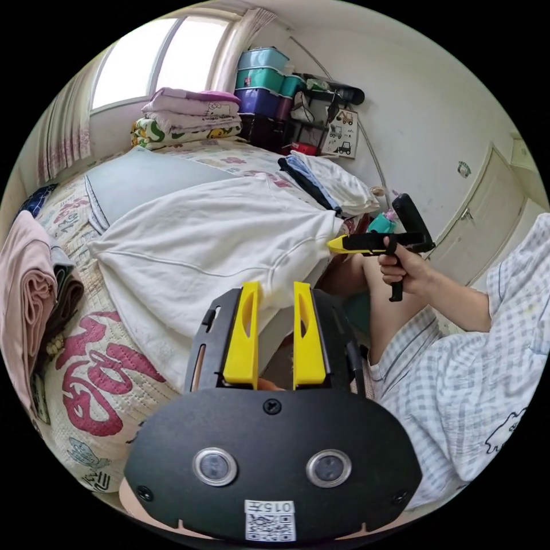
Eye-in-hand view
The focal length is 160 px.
I need to know which is nearer the camera, the surface at x=151, y=189 or the surface at x=219, y=255.
The surface at x=219, y=255.
Range to the surface at x=381, y=409, in cm?
4 cm.
For this photo, is the surface at x=145, y=219 or the surface at x=294, y=189 closer to the camera?
The surface at x=145, y=219.
The surface at x=230, y=241 is how far from the camera, in cm?
29 cm.
Distance of the surface at x=230, y=241 relative to the surface at x=381, y=409, in cm?
30 cm.
